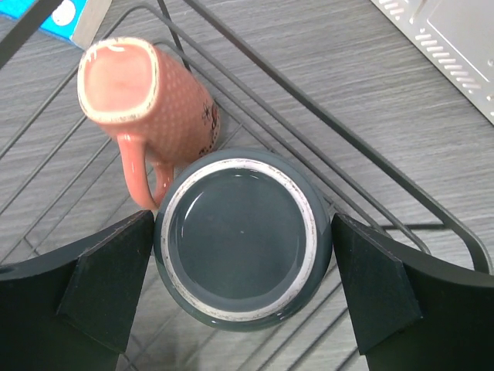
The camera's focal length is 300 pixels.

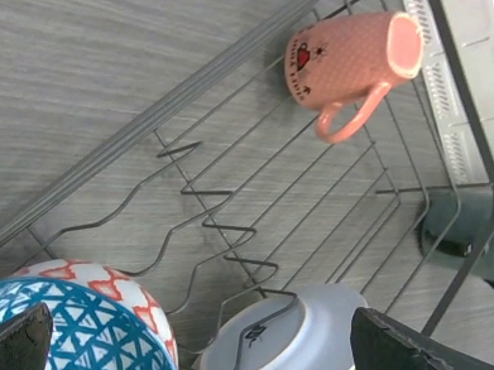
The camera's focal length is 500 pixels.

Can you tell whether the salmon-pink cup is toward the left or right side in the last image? right
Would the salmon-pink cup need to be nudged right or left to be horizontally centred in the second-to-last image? right
